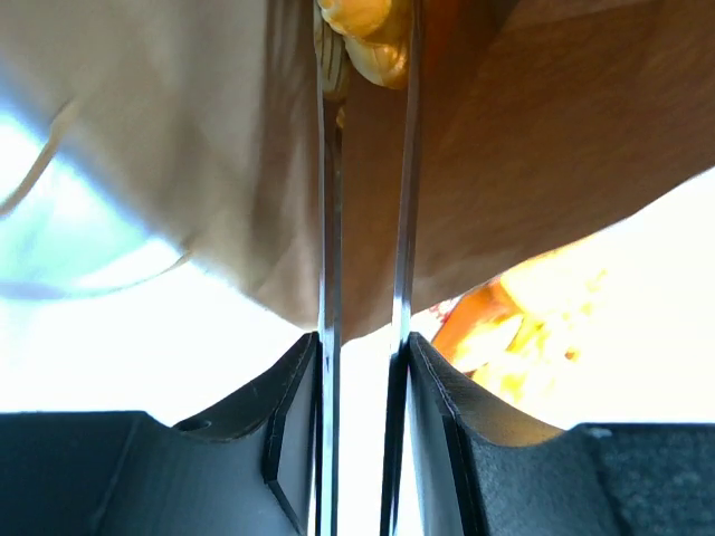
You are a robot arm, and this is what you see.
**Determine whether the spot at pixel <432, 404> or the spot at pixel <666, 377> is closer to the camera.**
spot at pixel <432, 404>

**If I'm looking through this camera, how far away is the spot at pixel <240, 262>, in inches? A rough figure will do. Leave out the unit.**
9

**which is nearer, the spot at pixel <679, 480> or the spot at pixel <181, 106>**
spot at pixel <679, 480>

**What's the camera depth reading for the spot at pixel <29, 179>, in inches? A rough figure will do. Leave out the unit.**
6

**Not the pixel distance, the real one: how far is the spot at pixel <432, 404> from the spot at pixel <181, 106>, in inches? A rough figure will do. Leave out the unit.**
6

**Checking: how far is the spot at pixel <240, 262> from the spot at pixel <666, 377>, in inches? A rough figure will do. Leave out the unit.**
23

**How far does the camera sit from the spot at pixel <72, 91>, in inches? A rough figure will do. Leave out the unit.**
6

